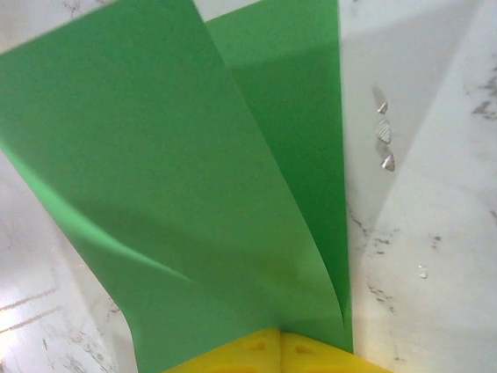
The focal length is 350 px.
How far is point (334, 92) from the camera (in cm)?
6.8
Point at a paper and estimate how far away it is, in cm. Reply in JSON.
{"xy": [129, 129], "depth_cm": 8.6}
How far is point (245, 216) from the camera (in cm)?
8.3
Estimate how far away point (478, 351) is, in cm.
6.4
